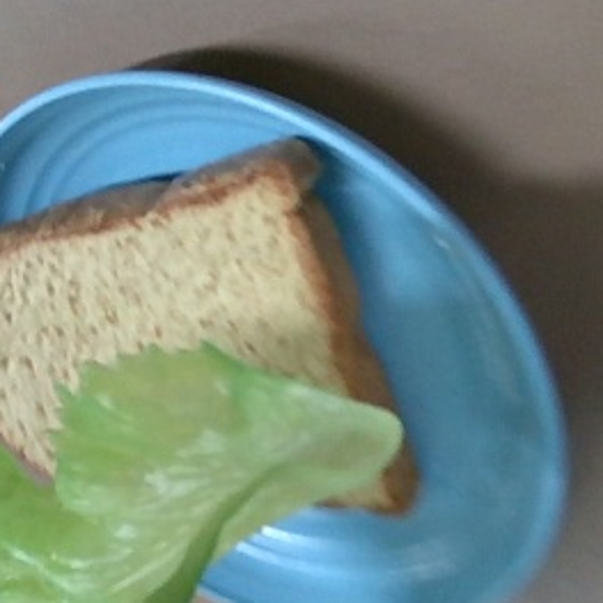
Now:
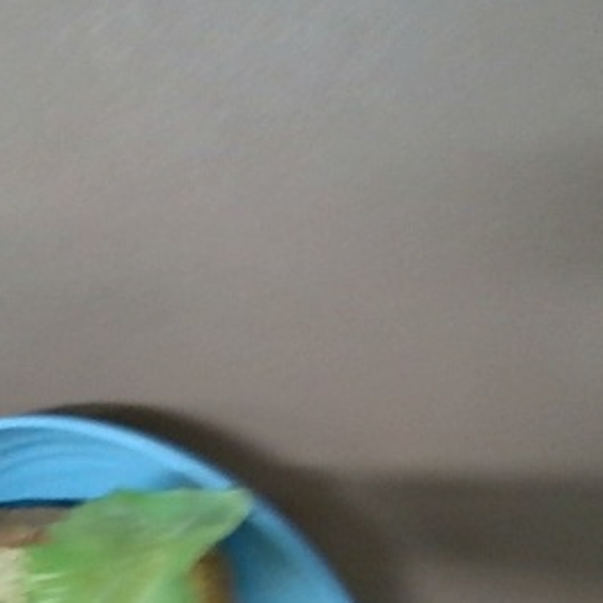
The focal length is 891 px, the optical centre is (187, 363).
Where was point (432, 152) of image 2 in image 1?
out of view
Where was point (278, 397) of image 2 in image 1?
[329, 36]
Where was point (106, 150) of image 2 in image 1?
out of view
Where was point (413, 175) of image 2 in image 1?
out of view
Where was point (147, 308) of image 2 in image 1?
out of view
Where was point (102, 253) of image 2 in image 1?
out of view
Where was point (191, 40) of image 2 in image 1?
out of view
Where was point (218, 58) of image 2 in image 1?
out of view
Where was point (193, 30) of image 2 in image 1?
out of view
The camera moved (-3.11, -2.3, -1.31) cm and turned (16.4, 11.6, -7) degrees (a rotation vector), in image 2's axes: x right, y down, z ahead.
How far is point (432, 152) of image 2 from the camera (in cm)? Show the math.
Match in image 1: out of view, so can't triangulate
Depth ~ 21.3 cm
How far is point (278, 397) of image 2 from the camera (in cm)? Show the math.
Match in image 1: (329, 36)
Lens distortion: small
Without the rotation = (329, 36) rotated by (-16.4, -11.6, 7) degrees = (165, 315)
Parallax in x = 165 - 278 = -113 px
Pixels from centre = 165 - 187 = -22 px
Depth = (focal length * move right - pixels from centre * move ahead) / parallax = (891 * (-3.11) - (-22) * (-1.31)) / (-113) = (-2771.01 - 28.82) / (-113) = -2799.83 / (-113) = 24.8 cm
